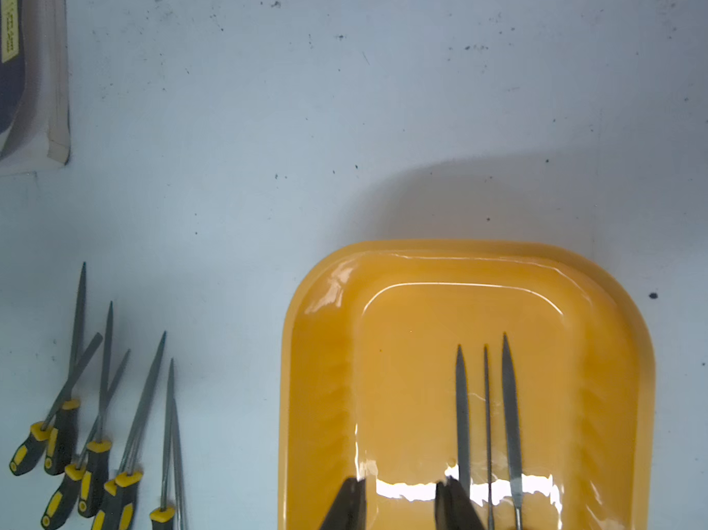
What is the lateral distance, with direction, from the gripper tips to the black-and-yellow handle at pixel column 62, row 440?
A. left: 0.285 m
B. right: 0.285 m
A. left: 0.285 m
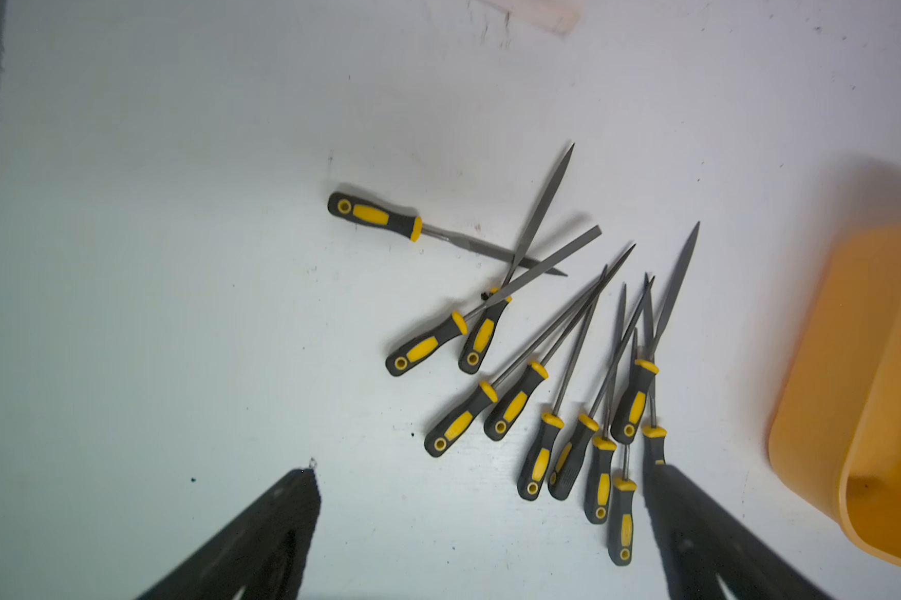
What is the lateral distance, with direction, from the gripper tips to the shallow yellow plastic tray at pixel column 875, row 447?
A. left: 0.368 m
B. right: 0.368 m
B. right: 0.368 m
